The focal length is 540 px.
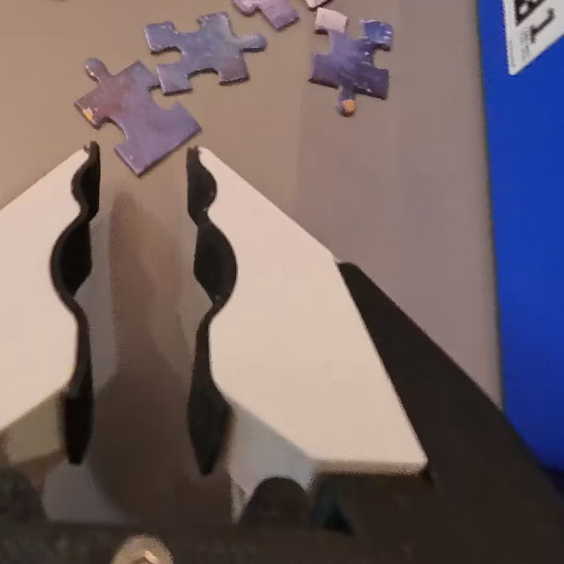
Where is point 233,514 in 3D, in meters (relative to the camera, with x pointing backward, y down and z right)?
(-0.150, 0.058, -0.015)

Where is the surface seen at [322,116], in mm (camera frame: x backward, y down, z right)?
(-182, -56, 12)

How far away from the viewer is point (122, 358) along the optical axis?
0.147 metres

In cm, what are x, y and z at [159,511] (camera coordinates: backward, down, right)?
(-14.4, 5.7, -3.3)

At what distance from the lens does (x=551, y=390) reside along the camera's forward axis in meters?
0.158

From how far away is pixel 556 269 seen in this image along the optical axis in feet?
0.522

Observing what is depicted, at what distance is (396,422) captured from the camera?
7.7cm

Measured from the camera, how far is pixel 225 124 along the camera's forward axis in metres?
0.170

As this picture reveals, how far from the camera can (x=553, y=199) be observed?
0.161 meters

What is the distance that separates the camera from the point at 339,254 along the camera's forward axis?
173mm

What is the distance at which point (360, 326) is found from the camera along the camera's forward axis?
0.088 m

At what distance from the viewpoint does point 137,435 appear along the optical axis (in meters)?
0.145
